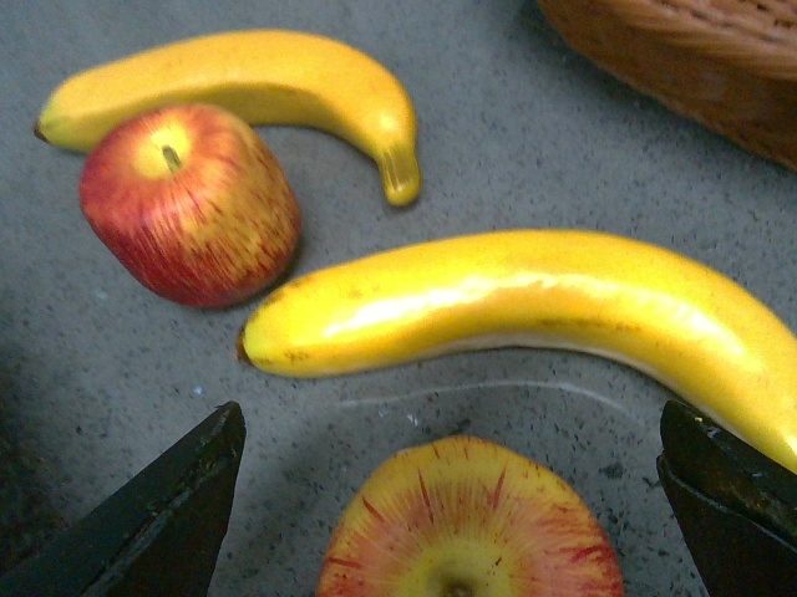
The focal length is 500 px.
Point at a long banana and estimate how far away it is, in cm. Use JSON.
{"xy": [524, 305], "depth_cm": 15.7}
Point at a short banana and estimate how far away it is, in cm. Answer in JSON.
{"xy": [238, 80], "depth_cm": 22.5}
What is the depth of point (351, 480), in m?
0.165
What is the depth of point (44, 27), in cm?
31.4
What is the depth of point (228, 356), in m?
0.190
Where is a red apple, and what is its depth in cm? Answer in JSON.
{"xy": [467, 536], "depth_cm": 10.0}
